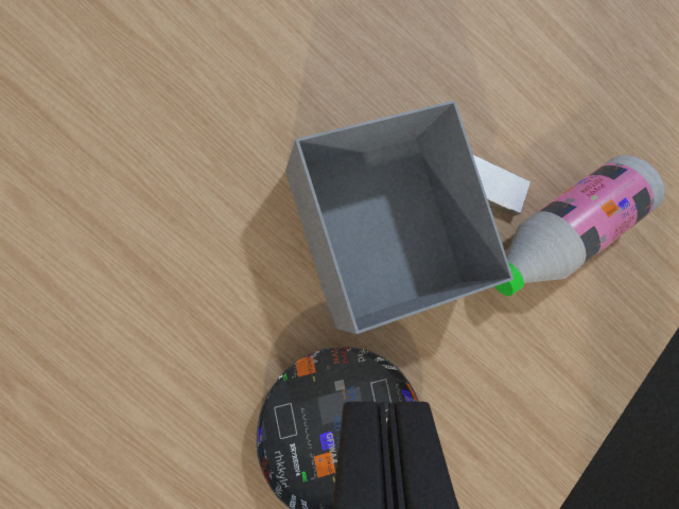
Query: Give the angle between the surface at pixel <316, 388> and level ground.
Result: 0 deg
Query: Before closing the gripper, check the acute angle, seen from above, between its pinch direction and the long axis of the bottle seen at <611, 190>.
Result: 34 deg
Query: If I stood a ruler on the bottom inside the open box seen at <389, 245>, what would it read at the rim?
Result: 0.08 m
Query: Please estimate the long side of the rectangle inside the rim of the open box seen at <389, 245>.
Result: 0.14 m
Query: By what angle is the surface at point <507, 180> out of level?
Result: 0 deg
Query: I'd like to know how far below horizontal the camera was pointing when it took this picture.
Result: 77 deg
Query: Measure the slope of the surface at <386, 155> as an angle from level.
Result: 0 deg
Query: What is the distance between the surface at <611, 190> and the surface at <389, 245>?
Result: 0.20 m
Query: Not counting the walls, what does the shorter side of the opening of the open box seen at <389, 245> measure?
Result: 0.13 m
